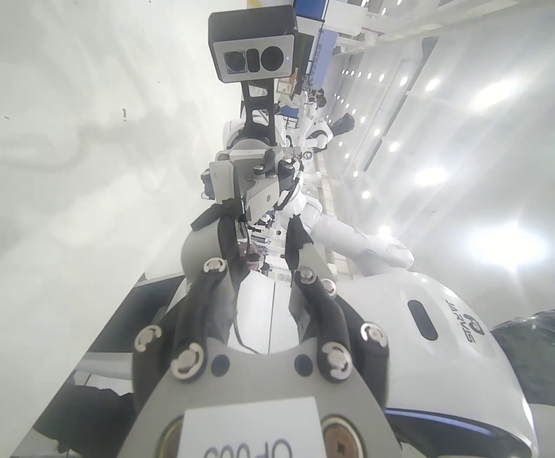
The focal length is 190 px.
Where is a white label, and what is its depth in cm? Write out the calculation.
Pixel: (284, 428)
Edges: (182, 427), (320, 427)
Span in pixels = 320 - 182 = 138 px
Actual span ~ 3.2 cm
Distance from the camera = focal length * actual span / span in pixels = 190 * 3.2 / 138 = 4.4 cm
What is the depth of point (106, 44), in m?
0.173
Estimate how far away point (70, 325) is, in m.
0.196
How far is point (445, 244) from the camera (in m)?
4.136
